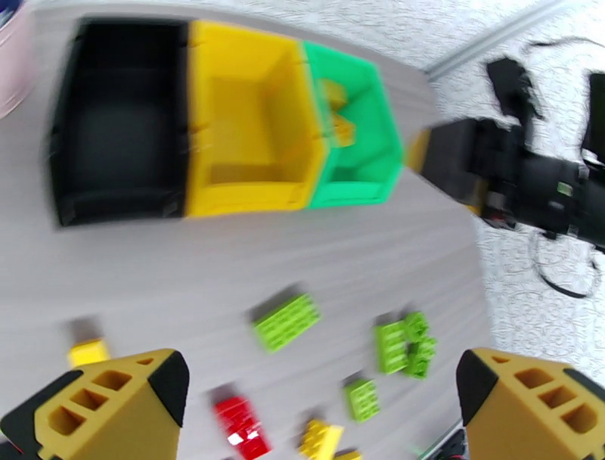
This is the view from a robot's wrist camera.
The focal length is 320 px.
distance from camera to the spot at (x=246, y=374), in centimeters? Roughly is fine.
Estimated at 28 cm.

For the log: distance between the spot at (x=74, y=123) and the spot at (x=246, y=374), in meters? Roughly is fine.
Just about 0.29 m.

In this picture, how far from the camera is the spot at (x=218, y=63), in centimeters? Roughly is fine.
Somewhere near 30 cm.

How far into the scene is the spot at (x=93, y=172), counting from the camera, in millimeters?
About 229 mm from the camera.

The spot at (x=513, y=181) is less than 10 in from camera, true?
yep

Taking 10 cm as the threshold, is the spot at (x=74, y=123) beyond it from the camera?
yep

